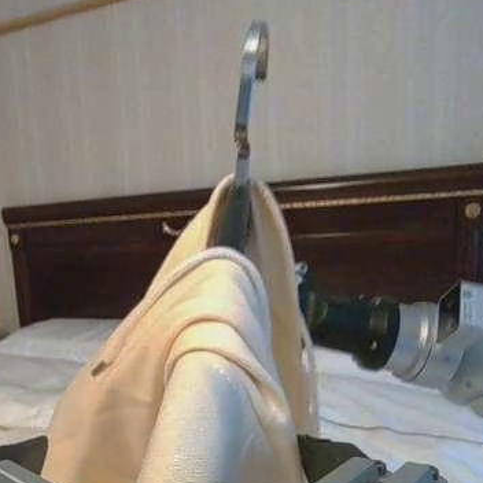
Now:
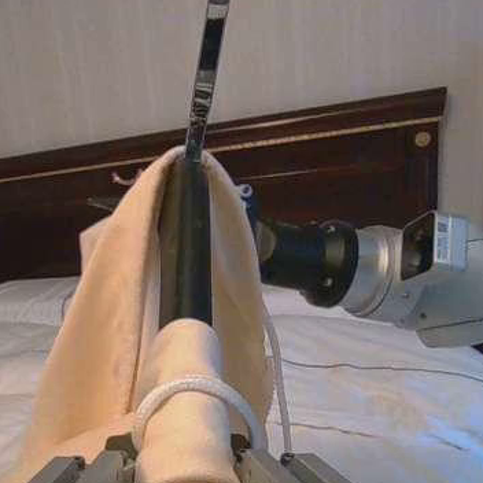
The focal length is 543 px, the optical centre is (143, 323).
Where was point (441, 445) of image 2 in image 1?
out of view
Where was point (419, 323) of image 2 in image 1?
[465, 392]
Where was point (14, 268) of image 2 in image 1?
[60, 307]
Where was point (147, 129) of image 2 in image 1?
[199, 184]
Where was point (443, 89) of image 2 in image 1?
out of view
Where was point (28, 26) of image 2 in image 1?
[94, 83]
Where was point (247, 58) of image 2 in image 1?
[301, 123]
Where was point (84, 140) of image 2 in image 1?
[138, 190]
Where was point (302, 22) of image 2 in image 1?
[357, 93]
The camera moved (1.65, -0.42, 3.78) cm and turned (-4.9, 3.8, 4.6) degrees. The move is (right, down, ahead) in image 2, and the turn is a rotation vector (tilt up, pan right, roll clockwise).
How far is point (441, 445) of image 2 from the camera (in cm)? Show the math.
In image 1: out of view, so can't triangulate
Depth ≈ 85.4 cm
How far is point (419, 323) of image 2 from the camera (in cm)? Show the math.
In image 1: (465, 392)
Lens distortion: small
Without the rotation = (465, 392) rotated by (4.9, -3.8, -4.6) degrees = (419, 320)
Parallax in y = 320 − 323 = -3 px, too small to triangulate
Depth ≈ 42.3 cm
